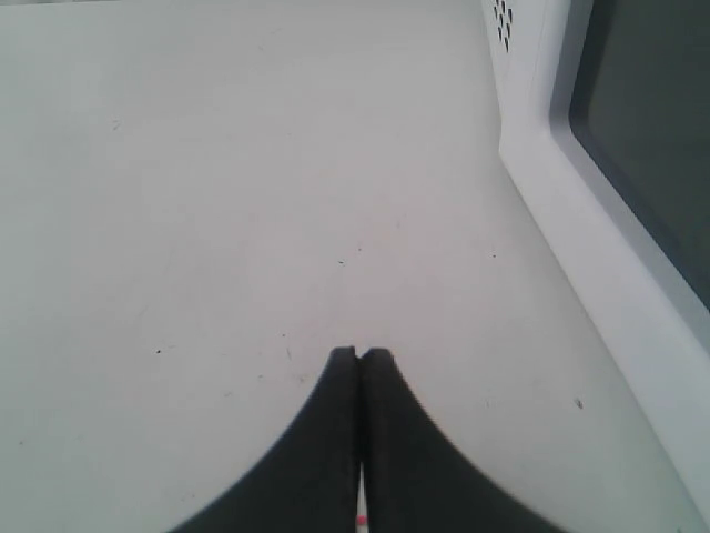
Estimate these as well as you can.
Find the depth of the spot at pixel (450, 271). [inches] About 12.6 inches.
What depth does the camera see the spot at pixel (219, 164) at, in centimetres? About 41.8 centimetres.
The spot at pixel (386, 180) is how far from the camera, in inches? About 15.3 inches.
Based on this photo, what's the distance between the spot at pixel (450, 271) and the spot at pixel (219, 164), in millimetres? About 202 millimetres.
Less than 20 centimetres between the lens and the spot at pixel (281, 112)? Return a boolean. False
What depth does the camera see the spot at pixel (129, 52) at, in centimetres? About 58.1 centimetres.
